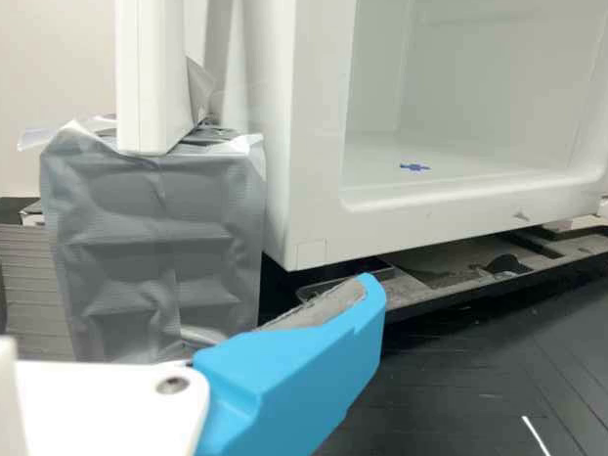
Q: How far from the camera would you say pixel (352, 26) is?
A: 208 mm
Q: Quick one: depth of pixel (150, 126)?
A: 180 mm
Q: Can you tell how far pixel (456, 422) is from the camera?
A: 192 mm
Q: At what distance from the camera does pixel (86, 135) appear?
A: 177 mm
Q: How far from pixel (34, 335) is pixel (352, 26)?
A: 242 mm
